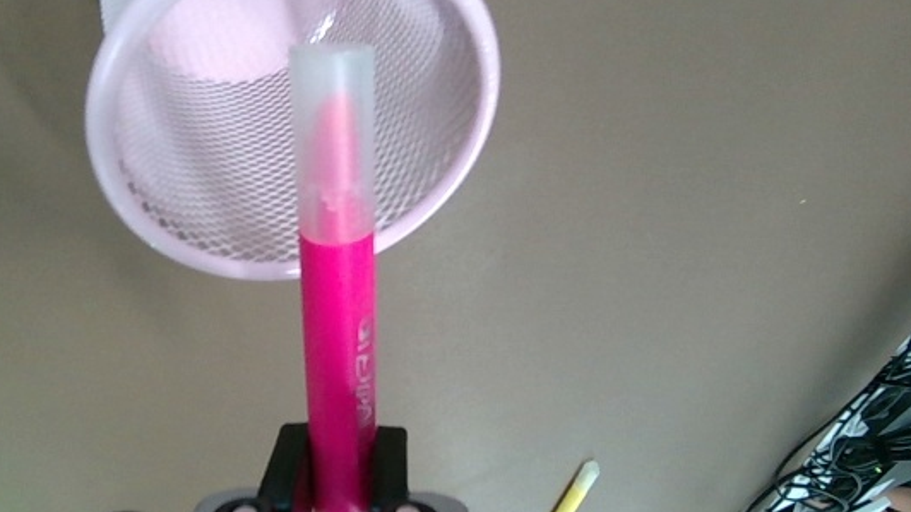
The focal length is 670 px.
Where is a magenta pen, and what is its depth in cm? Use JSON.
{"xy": [331, 76], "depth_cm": 11.7}
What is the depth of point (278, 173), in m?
0.195
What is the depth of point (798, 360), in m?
0.675
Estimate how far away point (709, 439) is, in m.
0.743
